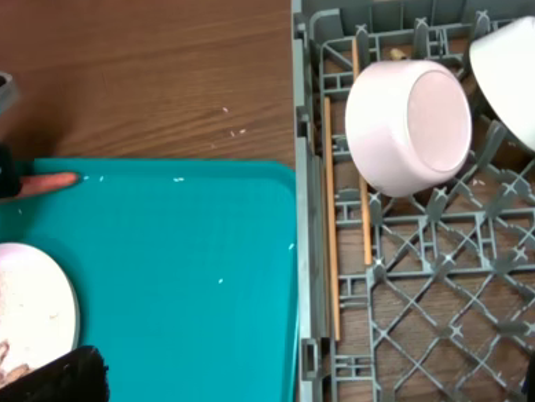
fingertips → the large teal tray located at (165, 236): 41.1 centimetres
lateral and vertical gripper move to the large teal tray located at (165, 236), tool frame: left 16.2 centimetres / down 15.2 centimetres
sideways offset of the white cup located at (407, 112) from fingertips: right 6.6 centimetres
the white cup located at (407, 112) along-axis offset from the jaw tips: 26.1 centimetres
